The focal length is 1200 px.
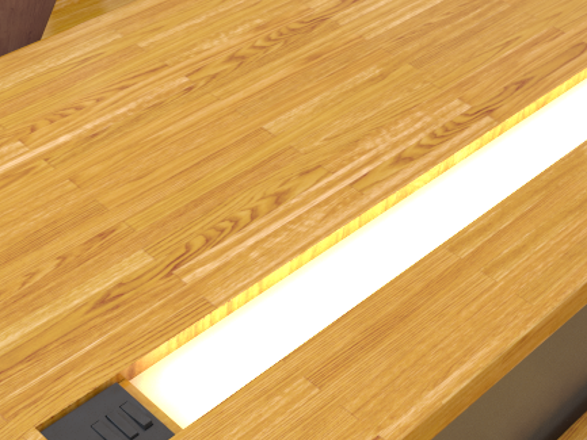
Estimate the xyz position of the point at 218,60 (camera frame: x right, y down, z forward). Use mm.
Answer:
(-99, -213, 1589)

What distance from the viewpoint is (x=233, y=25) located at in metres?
1.66

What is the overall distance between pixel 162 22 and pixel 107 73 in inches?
5.7

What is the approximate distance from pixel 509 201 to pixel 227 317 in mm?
375

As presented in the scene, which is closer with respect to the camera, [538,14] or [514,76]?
[514,76]

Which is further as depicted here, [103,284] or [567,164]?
[567,164]

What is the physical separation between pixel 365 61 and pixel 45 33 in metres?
1.28

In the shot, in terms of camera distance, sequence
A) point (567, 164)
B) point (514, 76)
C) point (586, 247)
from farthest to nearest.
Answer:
point (514, 76)
point (567, 164)
point (586, 247)

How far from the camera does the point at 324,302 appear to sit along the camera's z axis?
130 centimetres

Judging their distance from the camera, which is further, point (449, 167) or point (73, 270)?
point (449, 167)

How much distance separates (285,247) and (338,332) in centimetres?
14

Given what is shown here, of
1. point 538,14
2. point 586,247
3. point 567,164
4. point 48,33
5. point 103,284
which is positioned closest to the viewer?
point 103,284

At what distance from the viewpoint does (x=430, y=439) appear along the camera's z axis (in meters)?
1.20

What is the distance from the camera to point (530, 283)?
1.31 metres

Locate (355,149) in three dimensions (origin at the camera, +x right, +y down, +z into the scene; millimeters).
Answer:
(76, -86, 1465)

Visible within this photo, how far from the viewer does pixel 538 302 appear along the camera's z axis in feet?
4.22

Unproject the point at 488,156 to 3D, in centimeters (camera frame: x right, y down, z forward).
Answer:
(25, -8, 151)

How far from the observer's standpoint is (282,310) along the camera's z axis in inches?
50.4

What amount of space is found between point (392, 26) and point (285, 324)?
0.59 meters

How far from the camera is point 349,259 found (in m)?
1.35

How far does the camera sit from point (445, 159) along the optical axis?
57.7 inches

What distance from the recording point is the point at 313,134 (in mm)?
1481

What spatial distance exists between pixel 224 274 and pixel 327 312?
0.12 meters
